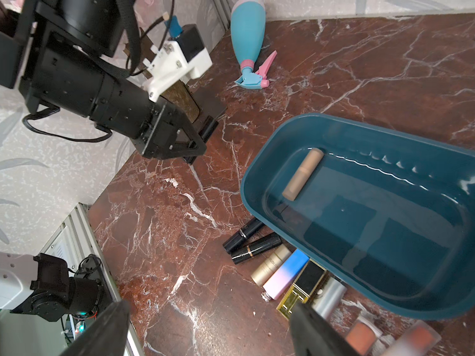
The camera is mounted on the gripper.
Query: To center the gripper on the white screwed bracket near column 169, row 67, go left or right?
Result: Left
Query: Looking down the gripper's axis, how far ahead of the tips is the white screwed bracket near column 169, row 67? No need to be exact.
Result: 0.22 meters
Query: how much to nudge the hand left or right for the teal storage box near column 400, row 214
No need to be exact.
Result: Right by 0.24 meters
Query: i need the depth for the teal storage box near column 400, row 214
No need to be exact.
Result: 0.26 meters
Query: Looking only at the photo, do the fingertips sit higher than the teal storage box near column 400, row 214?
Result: No
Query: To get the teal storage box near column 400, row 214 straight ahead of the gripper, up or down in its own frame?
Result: Down
